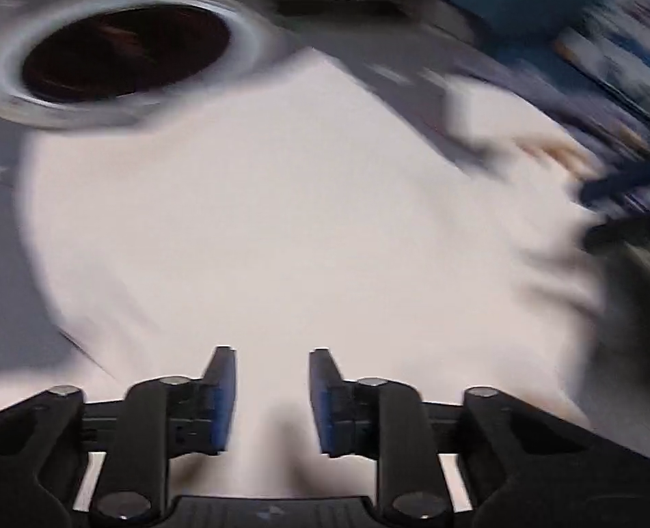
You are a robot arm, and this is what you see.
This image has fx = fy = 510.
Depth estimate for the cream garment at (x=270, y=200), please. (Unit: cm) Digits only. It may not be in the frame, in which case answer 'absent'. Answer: 30.9
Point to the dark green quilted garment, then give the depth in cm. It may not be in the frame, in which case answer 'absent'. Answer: absent
